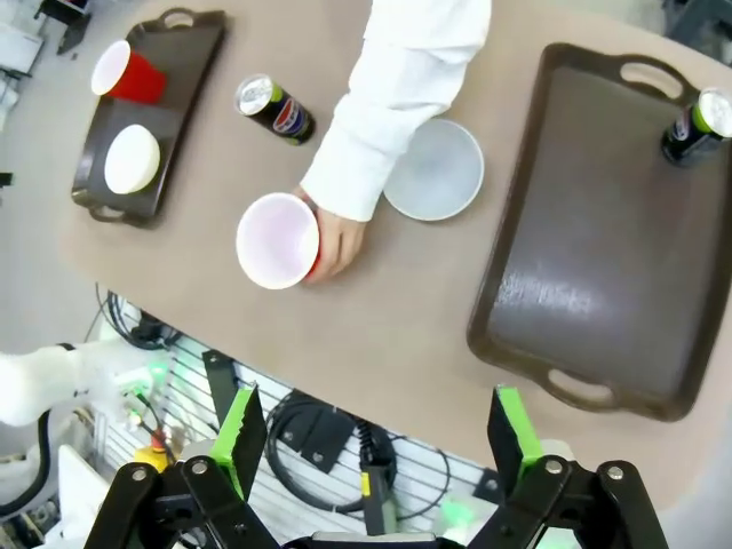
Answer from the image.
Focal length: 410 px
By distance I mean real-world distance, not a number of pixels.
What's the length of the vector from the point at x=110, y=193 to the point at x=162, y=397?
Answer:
It comes to 0.422 m.
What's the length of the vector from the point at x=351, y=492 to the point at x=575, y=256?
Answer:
It comes to 0.510 m.
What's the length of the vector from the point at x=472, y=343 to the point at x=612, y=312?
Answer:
It comes to 0.162 m.
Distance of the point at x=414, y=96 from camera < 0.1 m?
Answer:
no
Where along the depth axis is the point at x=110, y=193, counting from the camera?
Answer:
0.654 m from the camera.
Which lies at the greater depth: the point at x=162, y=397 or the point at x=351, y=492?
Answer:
That's the point at x=162, y=397.
